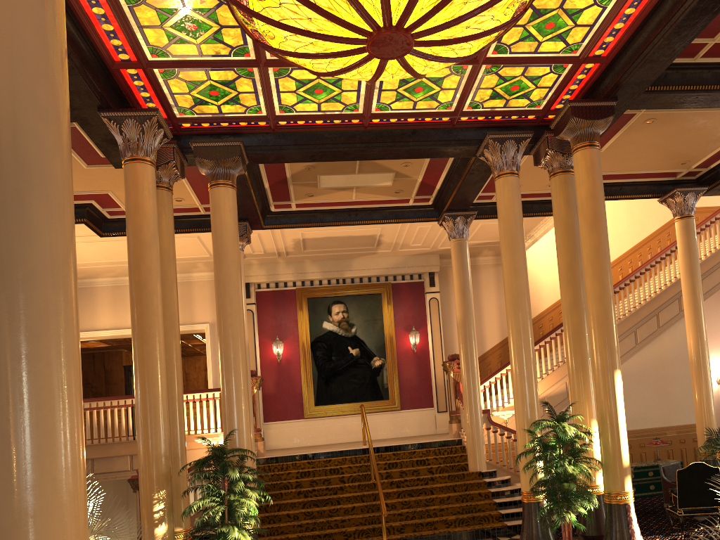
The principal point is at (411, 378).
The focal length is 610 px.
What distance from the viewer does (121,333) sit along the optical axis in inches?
618

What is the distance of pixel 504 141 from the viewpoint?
27.9ft

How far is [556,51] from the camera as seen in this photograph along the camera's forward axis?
7.14 meters

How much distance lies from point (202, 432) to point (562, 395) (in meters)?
13.0

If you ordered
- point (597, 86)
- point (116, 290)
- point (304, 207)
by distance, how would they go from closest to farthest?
point (597, 86), point (304, 207), point (116, 290)

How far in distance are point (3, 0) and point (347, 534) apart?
8520 mm

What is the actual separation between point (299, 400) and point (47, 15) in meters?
13.7

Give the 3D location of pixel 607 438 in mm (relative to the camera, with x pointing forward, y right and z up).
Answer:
(7702, 2527, -749)

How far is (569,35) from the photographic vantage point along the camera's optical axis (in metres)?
6.85

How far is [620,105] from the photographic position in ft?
26.2

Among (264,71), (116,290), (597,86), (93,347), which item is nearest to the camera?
(264,71)

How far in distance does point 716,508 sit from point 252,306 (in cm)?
1175

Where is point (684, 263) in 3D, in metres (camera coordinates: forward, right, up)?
(11.56, 5.19, 2.19)

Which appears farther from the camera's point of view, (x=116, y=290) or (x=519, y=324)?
(x=116, y=290)

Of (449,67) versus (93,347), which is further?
(93,347)

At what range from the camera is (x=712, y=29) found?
7007mm

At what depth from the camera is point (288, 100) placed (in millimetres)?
7687

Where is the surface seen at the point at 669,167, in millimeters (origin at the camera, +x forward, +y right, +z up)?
(11228, 4737, 3879)

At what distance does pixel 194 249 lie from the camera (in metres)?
14.0

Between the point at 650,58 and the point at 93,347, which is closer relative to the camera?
the point at 650,58

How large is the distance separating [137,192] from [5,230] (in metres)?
5.26

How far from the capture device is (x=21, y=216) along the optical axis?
2.38 meters

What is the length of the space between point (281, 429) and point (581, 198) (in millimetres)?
10314
